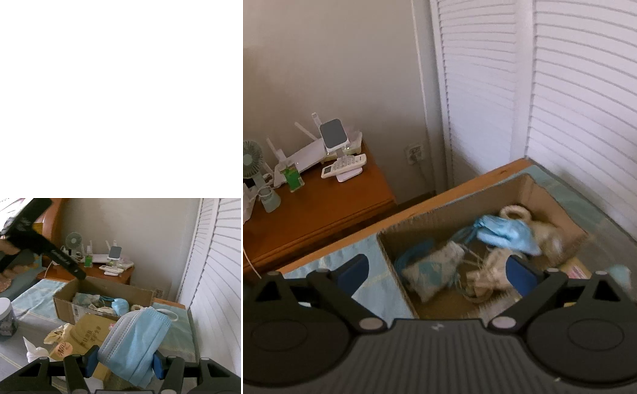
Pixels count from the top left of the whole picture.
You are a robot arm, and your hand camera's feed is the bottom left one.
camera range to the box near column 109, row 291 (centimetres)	43.1
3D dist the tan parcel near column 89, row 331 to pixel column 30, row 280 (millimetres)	693
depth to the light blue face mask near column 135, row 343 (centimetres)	12.0
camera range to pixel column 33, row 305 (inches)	16.1
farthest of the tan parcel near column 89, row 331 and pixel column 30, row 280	pixel column 30, row 280
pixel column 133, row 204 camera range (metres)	0.844
